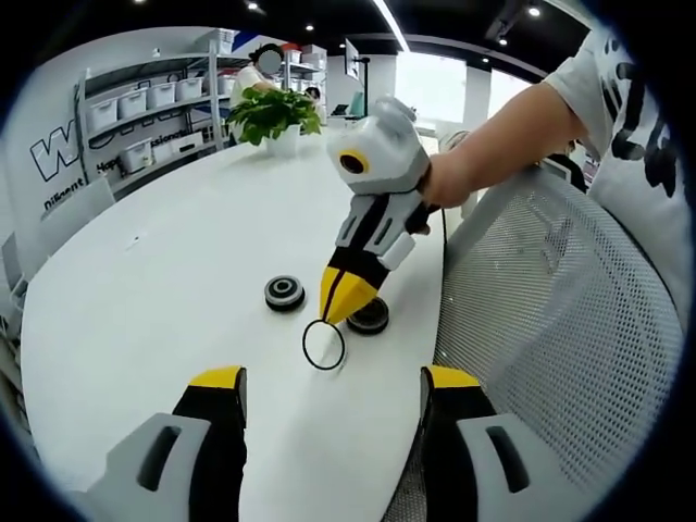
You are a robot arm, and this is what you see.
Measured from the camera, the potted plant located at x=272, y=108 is 652 mm away.
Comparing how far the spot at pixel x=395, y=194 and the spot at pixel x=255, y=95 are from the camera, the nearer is the spot at pixel x=395, y=194.
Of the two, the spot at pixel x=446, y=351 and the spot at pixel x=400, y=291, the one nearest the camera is the spot at pixel x=446, y=351.
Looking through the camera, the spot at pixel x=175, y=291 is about 251 mm away.
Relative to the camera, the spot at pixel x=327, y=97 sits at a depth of 4204 mm.
